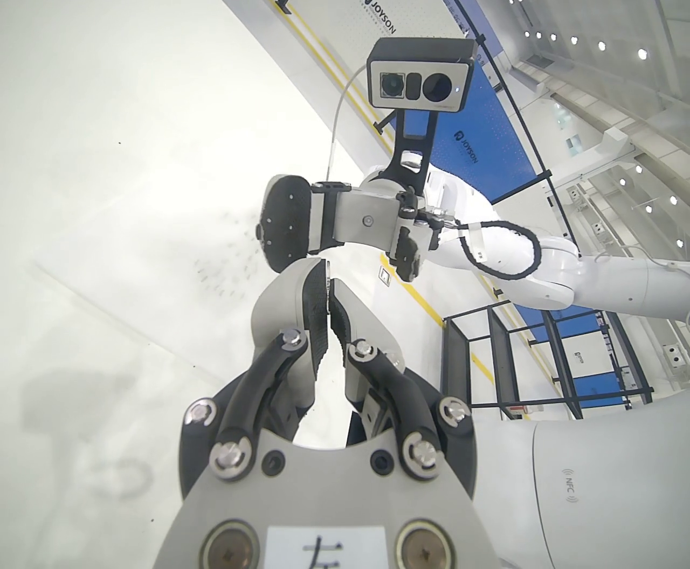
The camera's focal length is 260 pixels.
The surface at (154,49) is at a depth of 0.298 m.
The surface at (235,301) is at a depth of 0.275 m.
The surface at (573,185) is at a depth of 3.892 m.
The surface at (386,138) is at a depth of 2.882 m.
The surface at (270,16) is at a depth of 2.045 m.
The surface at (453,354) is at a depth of 2.035 m.
